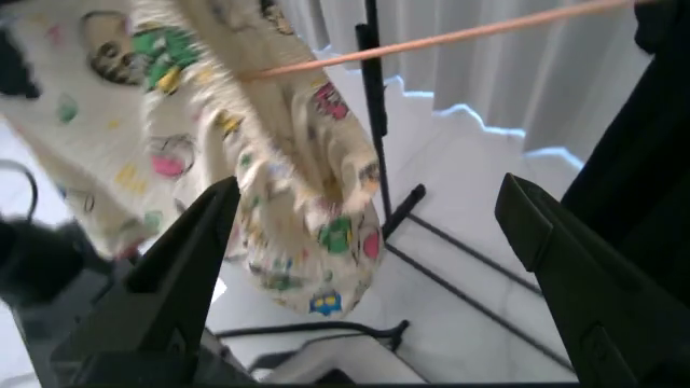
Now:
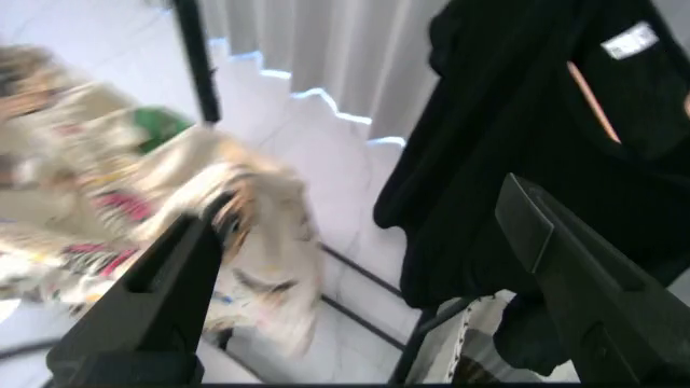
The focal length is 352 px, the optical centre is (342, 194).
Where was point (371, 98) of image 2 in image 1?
[524, 110]
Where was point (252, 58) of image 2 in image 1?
[396, 82]
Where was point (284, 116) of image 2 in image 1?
[428, 135]
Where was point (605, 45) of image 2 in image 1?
out of view
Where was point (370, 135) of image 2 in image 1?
[526, 147]
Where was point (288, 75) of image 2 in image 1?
[431, 95]
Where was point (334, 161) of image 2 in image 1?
[485, 176]
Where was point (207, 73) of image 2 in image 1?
[374, 96]
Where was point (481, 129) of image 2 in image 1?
out of view
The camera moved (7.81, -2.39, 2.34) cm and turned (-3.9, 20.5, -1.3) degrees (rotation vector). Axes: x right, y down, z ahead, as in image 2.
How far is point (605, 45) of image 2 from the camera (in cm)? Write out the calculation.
Match in image 1: out of view, so can't triangulate
Estimated depth ≈ 32.1 cm
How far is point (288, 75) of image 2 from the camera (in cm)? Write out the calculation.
Match in image 1: (431, 95)
Lens distortion: small
With the camera's turn undone = (431, 95) rotated by (3.9, -20.5, 1.3) degrees = (306, 72)
Shift in x = 306 - 288 = 18 px
Pixels from centre = 306 - 342 = -36 px
Depth = (focal length * move right - pixels from centre * move ahead) / shift = (352 * 7.81 - (-36) * 2.34) / 18 = (2749.12 - (-84.24)) / 18 = 2833.36 / 18 = 157.4 cm
